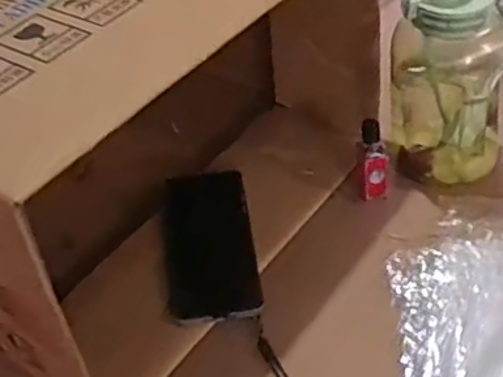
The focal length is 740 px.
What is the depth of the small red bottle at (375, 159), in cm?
70.1
